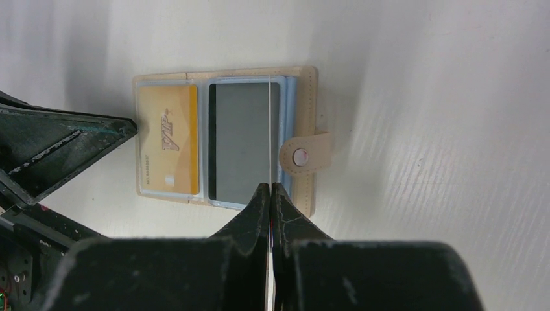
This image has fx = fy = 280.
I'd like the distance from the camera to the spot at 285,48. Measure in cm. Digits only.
19.1
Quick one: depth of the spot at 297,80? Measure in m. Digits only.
0.187
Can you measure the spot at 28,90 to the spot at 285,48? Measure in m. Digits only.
0.283
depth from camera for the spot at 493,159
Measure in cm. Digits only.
15.6
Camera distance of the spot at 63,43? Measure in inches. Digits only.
10.5
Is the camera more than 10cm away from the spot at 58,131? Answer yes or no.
yes
